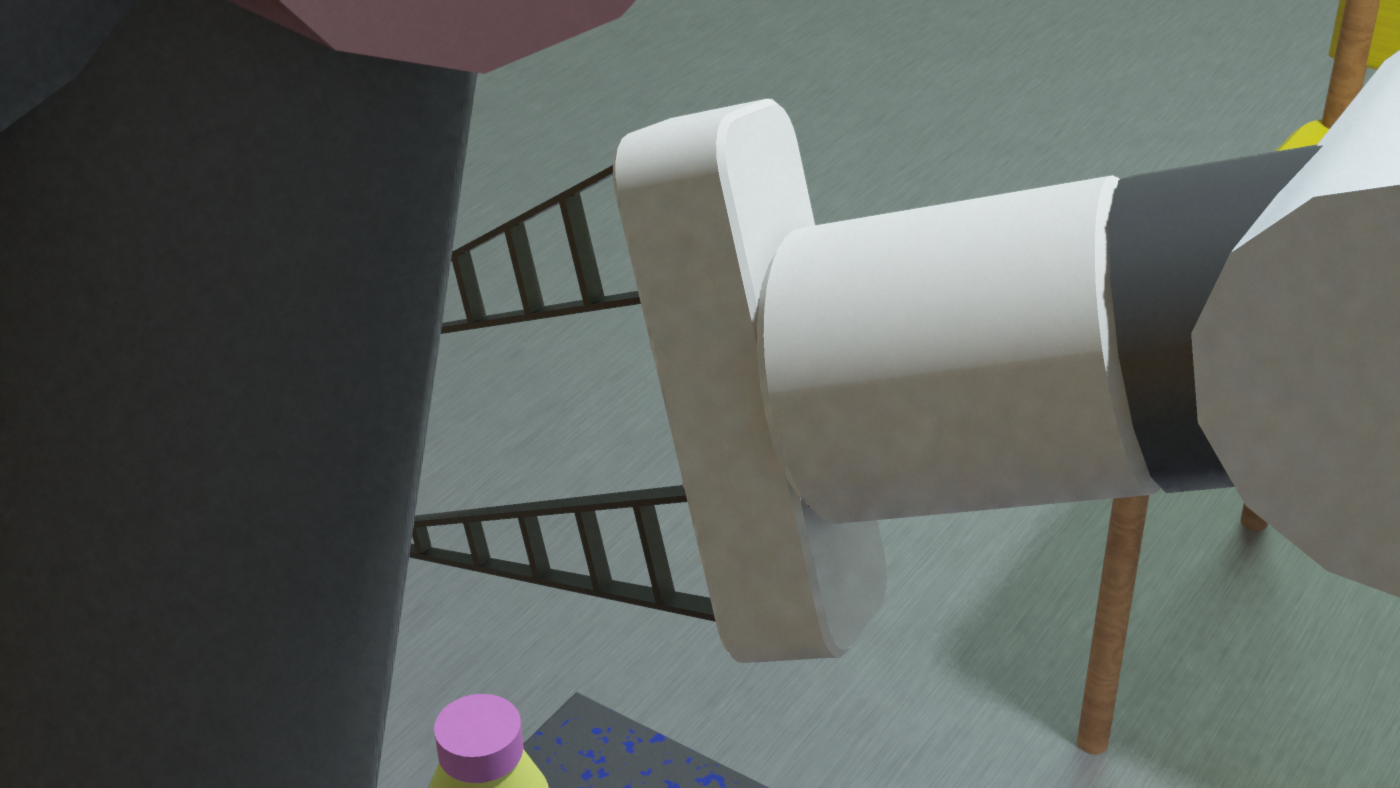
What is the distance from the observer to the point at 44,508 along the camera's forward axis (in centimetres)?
21.3

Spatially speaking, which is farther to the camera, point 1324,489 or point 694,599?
point 694,599

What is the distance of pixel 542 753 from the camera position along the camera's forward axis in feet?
2.55

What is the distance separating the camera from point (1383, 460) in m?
0.34

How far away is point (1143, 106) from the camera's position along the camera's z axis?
264.7 cm

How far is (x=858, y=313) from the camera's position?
383 millimetres

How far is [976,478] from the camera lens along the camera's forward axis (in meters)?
0.39

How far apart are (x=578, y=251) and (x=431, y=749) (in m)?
1.26

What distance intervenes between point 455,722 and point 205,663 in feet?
1.34

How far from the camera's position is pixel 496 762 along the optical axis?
614 millimetres

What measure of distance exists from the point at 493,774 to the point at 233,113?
1.480ft

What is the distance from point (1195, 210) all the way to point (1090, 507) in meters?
1.57

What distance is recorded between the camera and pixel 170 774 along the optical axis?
23.0cm

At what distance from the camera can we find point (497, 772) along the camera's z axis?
61.7 centimetres

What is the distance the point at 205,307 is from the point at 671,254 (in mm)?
204

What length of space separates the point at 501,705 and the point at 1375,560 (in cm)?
35.3

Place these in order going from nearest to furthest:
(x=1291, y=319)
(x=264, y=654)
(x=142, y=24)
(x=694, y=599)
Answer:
(x=142, y=24)
(x=264, y=654)
(x=1291, y=319)
(x=694, y=599)

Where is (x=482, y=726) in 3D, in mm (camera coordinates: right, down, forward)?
(-76, 116, 621)

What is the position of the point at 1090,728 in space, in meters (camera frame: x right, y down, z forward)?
(0.347, 0.297, 1.588)

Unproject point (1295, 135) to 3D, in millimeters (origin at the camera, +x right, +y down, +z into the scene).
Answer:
(526, -228, 1580)

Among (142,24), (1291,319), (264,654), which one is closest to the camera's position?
(142,24)

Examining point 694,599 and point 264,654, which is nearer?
point 264,654

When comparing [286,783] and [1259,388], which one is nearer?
[286,783]
